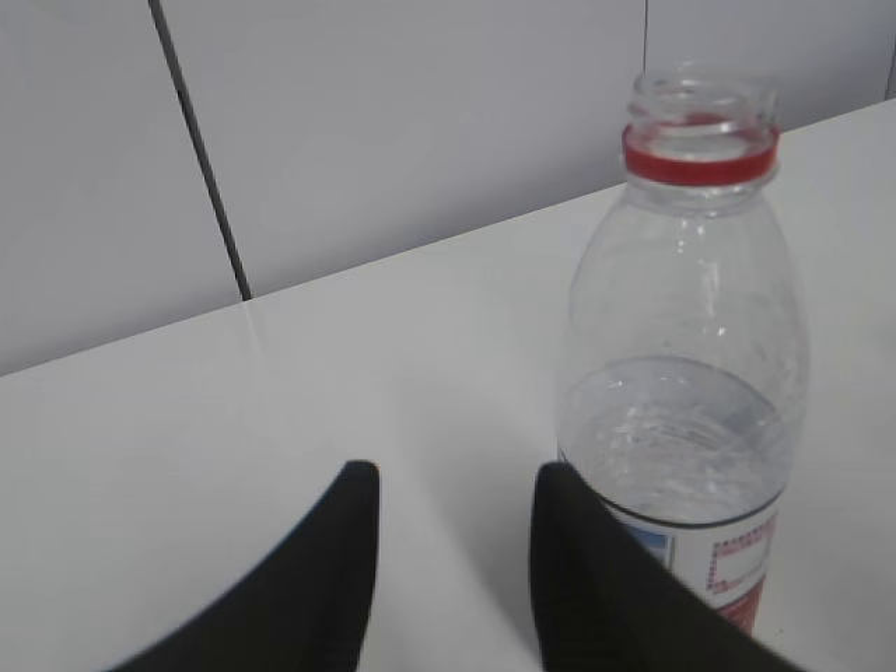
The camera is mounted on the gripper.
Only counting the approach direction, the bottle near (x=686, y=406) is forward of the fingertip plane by 40 mm.
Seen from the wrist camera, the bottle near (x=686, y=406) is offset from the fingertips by 52 mm right.
